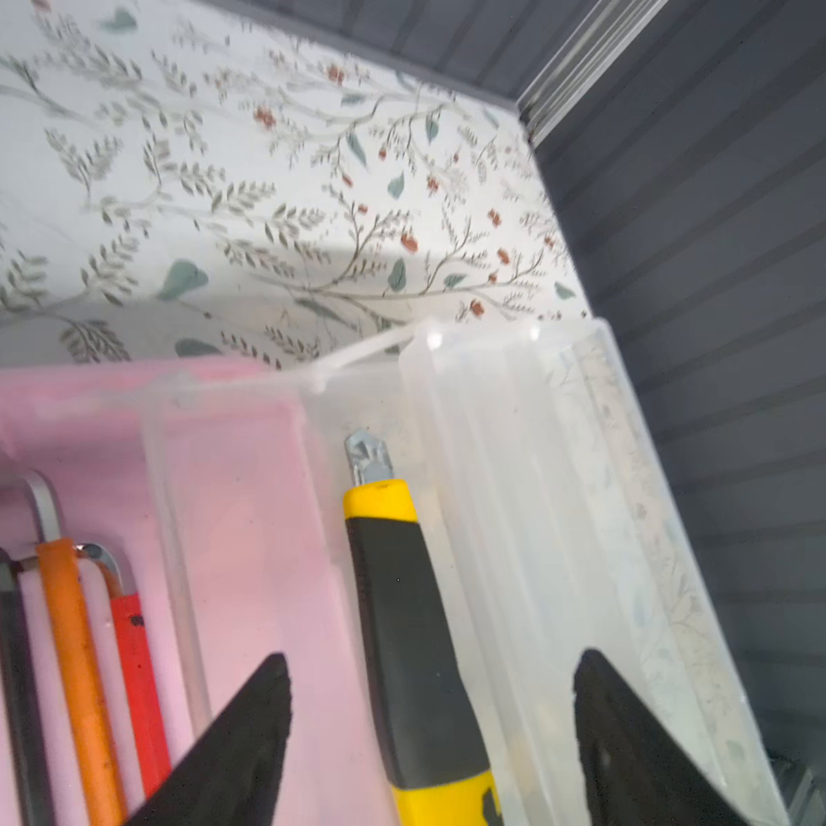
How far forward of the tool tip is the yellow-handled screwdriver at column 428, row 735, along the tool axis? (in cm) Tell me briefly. 3.8 cm from the fingertips.
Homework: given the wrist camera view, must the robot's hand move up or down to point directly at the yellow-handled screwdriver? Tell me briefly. Needs to go down.
